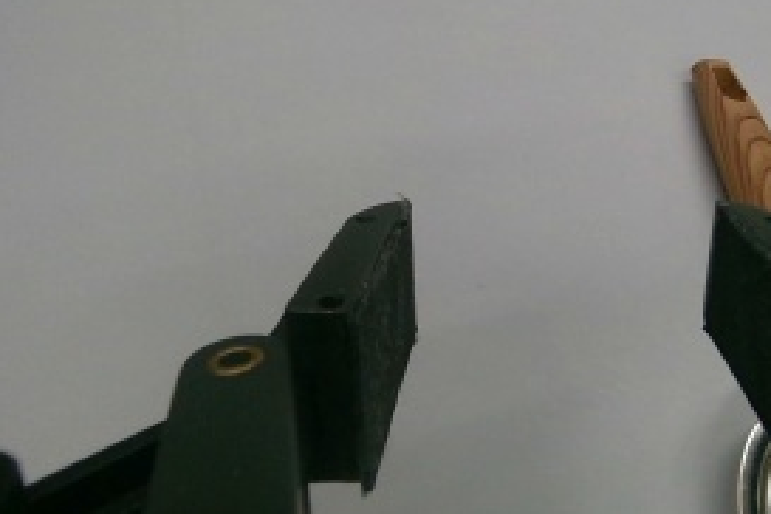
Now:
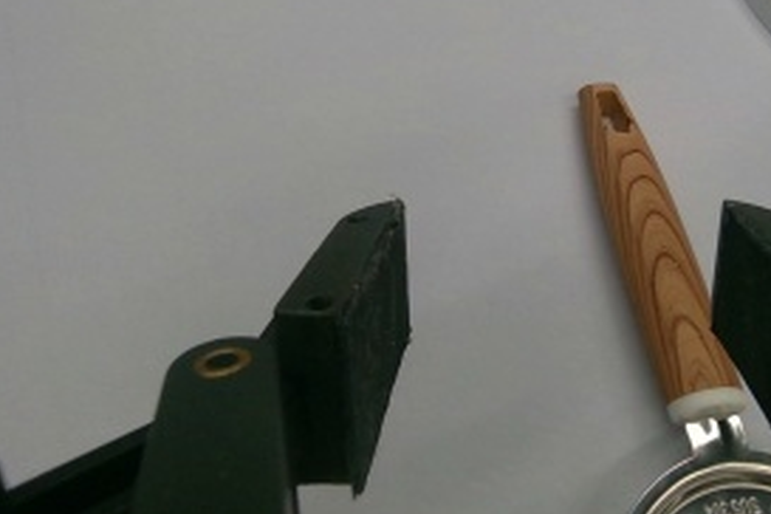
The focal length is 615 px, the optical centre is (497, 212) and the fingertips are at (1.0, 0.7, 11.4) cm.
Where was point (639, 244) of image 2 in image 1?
[760, 193]
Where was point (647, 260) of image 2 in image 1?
[768, 207]
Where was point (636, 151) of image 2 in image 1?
[753, 117]
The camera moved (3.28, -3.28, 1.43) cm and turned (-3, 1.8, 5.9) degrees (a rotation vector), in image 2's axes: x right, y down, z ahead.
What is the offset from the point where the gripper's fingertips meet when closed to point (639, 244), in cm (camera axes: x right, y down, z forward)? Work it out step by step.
In image 1: (760, 193)
Lens distortion: small
With the camera's turn undone = (760, 193) rotated by (3, -1.8, -5.9) degrees = (734, 135)
Shift in y = 135 - 244 = -109 px
Pixels from centre = 135 - 212 = -77 px
Depth = (focal length * move down - pixels from centre * move ahead) / shift = (615 * (-3.28) - (-77) * 1.43) / (-109) = (-2017.2 - (-110.11)) / (-109) = -1907.09 / (-109) = 17.5 cm
Right of the camera = (x - centre x) * depth / focal length = (639 - 497) * 17.5 / 615 = 4.0 cm
Down from the camera = (y - centre y) * depth / focal length = (244 - 212) * 17.5 / 615 = 0.9 cm
Offset = (right, down, depth) - fingertips = (4.0, 0.9, 17.5) - (1.0, 0.7, 11.4) = (3.0, 0.2, 6.1) cm
Between the fingers? no
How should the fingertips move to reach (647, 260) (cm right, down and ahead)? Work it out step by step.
In image 1: (768, 207)
Lens distortion: small
With the camera's turn undone = (768, 207) rotated by (3, -1.8, -5.9) degrees = (742, 148)
Shift in y = 148 - 260 = -112 px
Pixels from centre = 148 - 212 = -64 px
Depth = (focal length * move down - pixels from centre * move ahead) / shift = (615 * (-3.28) - (-64) * 1.43) / (-112) = (-2017.2 - (-91.52)) / (-112) = -1925.68 / (-112) = 17.2 cm
Right of the camera = (x - centre x) * depth / focal length = (647 - 497) * 17.2 / 615 = 4.2 cm
Down from the camera = (y - centre y) * depth / focal length = (260 - 212) * 17.2 / 615 = 1.3 cm
Offset = (right, down, depth) - fingertips = (4.2, 1.3, 17.2) - (1.0, 0.7, 11.4) = (3.2, 0.6, 5.8) cm
Between the fingers? no
